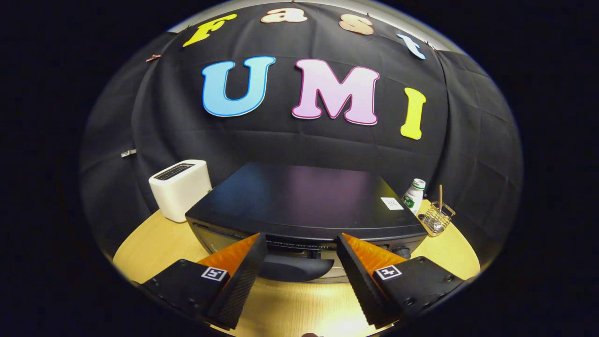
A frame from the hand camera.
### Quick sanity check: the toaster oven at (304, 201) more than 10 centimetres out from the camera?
Yep

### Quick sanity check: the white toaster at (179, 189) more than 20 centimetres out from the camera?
Yep

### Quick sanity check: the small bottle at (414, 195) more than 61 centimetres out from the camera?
Nope

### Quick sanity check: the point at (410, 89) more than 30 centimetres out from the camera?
Yep

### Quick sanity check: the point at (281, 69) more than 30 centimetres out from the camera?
Yep

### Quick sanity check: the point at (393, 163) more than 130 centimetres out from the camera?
Nope

